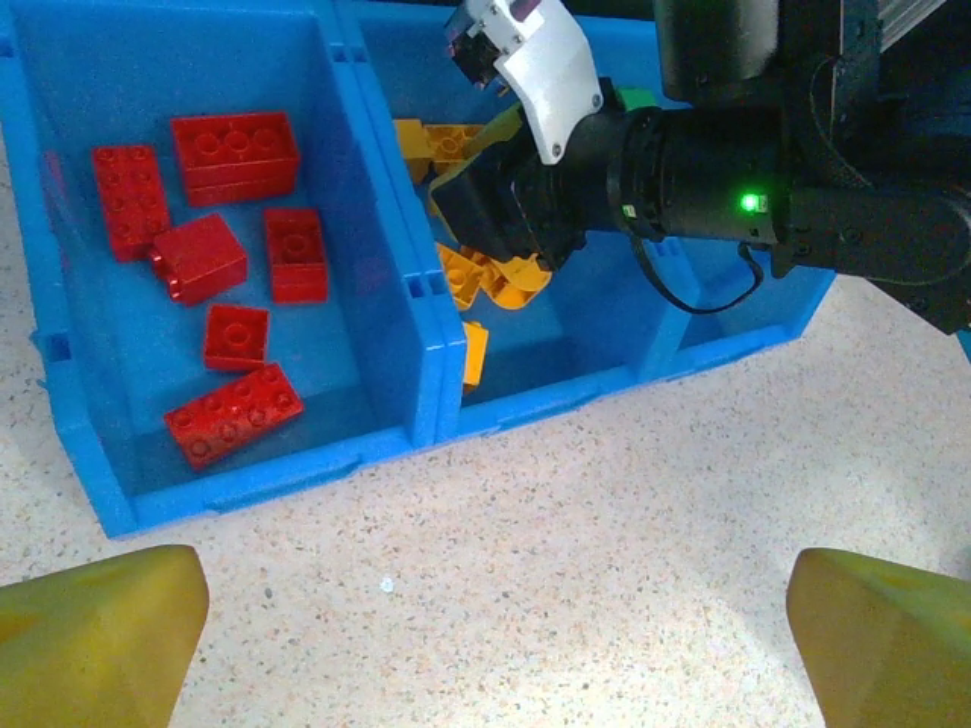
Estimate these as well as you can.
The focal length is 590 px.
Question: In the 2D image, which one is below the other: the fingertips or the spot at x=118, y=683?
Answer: The spot at x=118, y=683.

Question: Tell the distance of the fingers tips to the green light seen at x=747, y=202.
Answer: 0.196 m.

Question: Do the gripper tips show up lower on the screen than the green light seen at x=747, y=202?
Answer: Yes.

